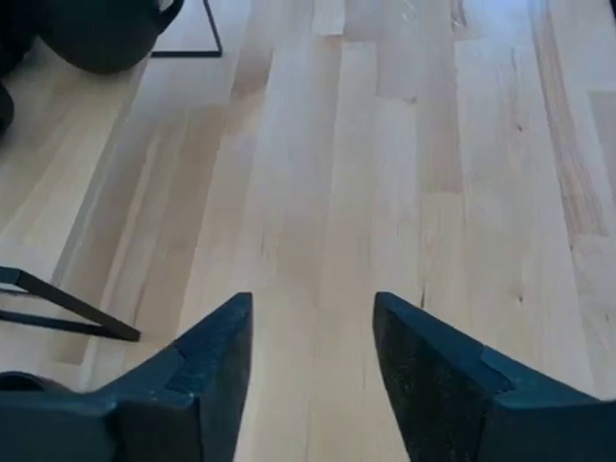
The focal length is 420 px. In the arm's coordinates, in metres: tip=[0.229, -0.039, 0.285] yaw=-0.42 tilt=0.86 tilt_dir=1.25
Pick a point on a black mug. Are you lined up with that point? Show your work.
Black mug: at (103, 32)
Going straight down, the gripper lands at: (324, 418)
Error right in the picture ≈ -0.157 m
Error up in the picture ≈ 0.263 m
Picture right, in the arm's axes = (cos(yaw), sin(yaw)) = (cos(-0.42), sin(-0.42)) = (0.913, -0.408)
Picture up, in the arm's axes = (-sin(yaw), cos(yaw)) = (0.408, 0.913)
Move = error right × picture right + error up × picture up = -0.157 × (0.913, -0.408) + 0.263 × (0.408, 0.913) = (-0.036, 0.304) m
New position = tip + move = (0.229, -0.039) + (-0.036, 0.304) = (0.193, 0.265) m
Distance to move = √((-0.036)² + 0.304²) = 0.306 m
Lined up (within 0.02 m)? 0.306 ≥ 0.02, so no
